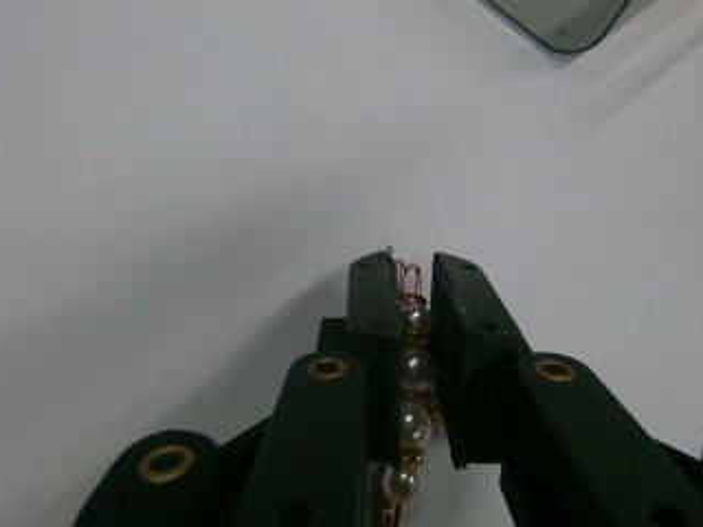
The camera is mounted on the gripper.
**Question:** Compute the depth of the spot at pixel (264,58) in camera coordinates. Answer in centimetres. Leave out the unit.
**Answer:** 15.1

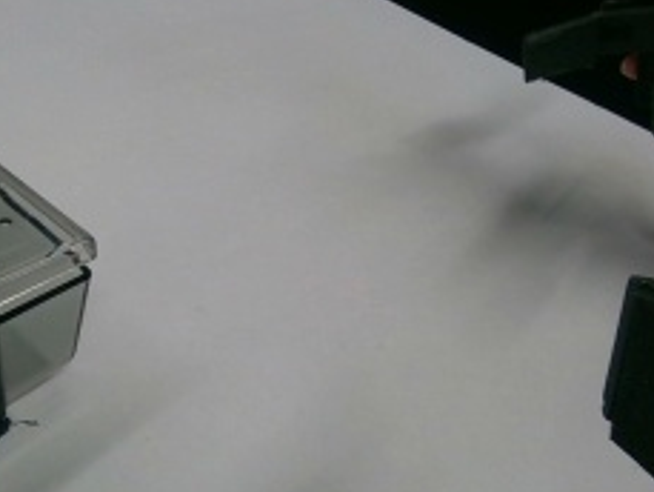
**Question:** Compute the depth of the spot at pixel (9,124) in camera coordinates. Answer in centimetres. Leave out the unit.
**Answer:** 26.0

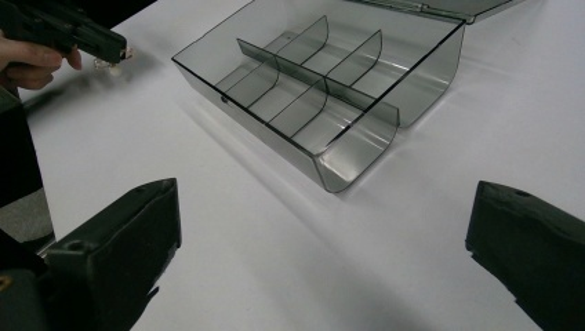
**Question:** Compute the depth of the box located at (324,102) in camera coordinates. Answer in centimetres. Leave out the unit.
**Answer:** 22.2

